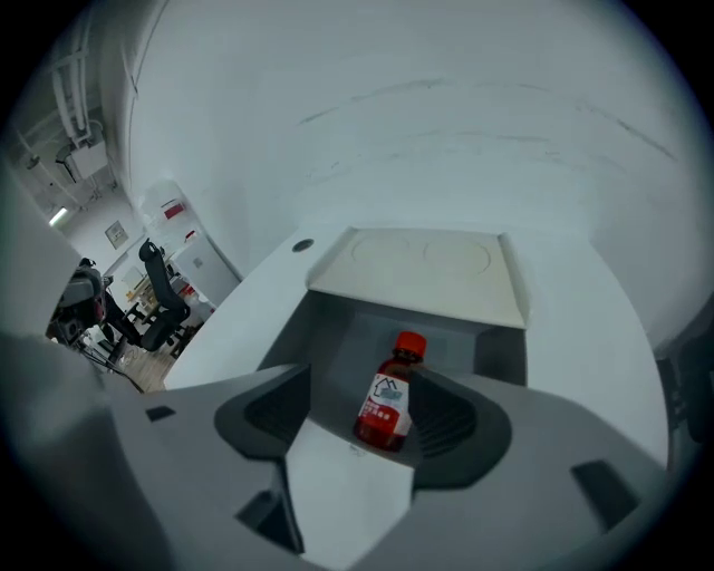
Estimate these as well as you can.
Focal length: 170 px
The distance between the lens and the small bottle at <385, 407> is 10.7 cm.
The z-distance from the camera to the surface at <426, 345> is 16.9 cm.
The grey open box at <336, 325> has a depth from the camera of 21.8 cm.
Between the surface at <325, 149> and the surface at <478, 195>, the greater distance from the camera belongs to the surface at <325, 149>.
